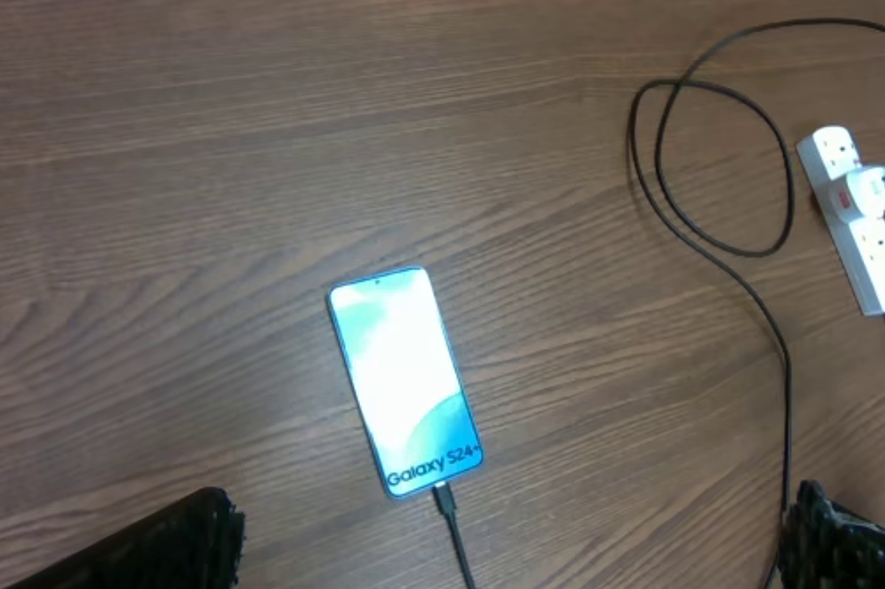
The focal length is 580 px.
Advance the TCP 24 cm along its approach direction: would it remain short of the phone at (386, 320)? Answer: Yes.
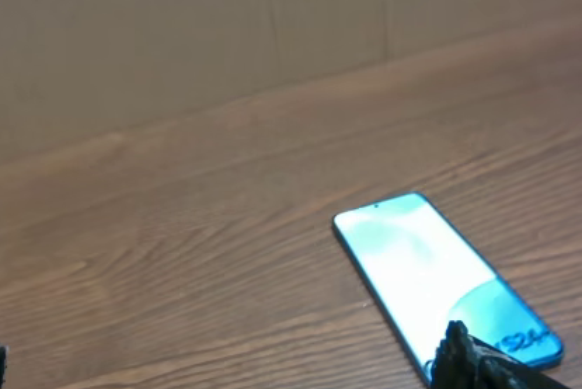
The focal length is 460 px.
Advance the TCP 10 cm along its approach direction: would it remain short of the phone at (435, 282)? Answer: Yes.
